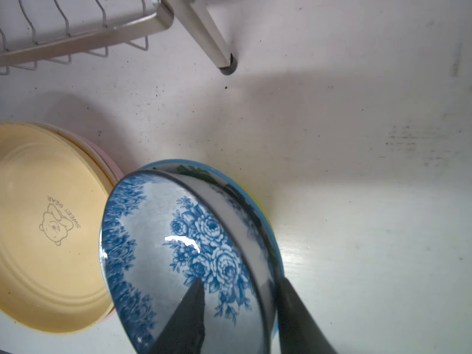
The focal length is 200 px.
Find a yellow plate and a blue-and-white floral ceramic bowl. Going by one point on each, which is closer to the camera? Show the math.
Yellow plate: pixel (34, 189), depth ≈ 20.6 cm
Blue-and-white floral ceramic bowl: pixel (170, 241), depth ≈ 14.7 cm
Comparison: 14.7 < 20.6
Answer: blue-and-white floral ceramic bowl
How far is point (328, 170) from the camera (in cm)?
16.6
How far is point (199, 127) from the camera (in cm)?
18.7
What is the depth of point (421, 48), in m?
0.143
